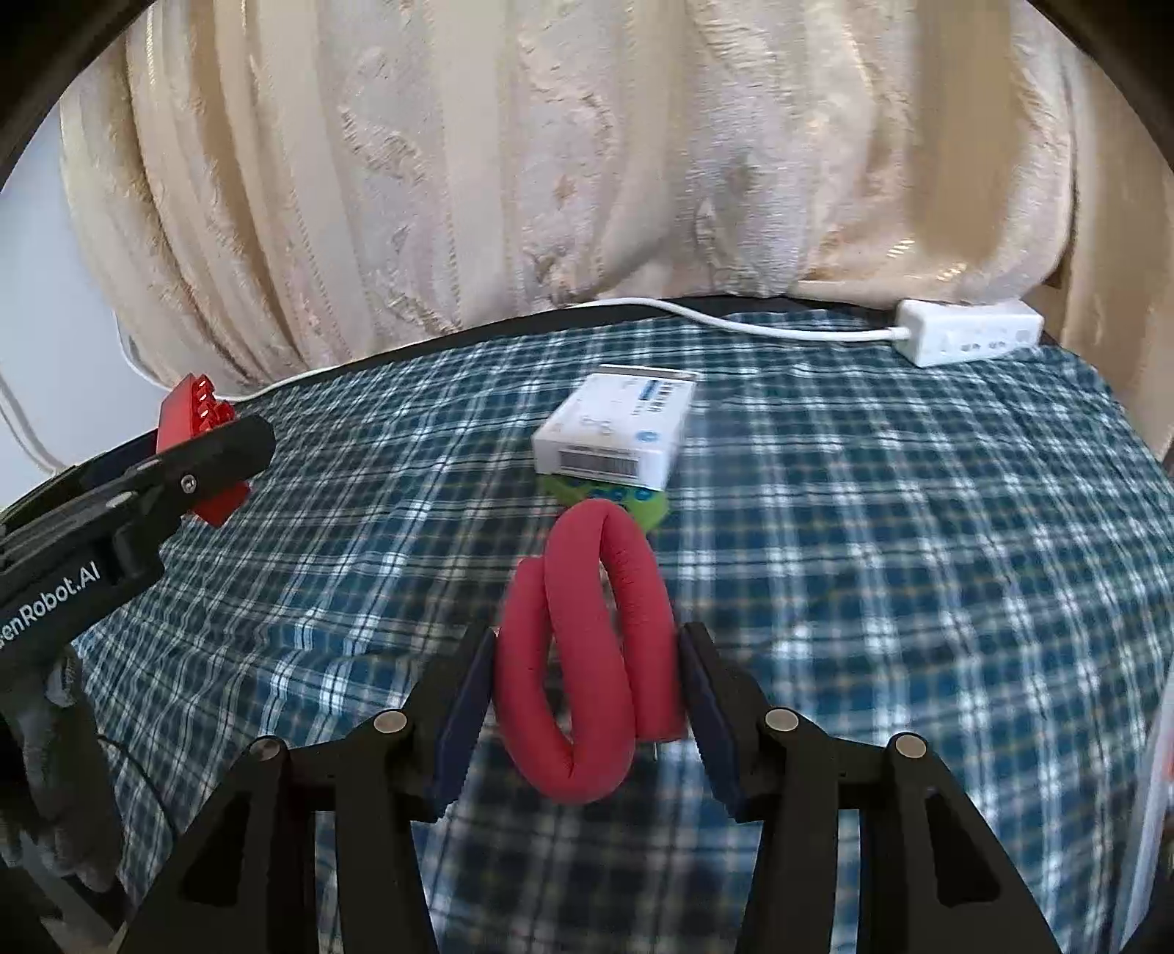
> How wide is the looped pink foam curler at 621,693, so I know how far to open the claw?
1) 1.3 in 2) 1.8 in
2)
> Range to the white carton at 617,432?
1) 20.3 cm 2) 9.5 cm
1)
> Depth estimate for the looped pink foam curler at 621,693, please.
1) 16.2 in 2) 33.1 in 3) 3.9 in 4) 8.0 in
3)
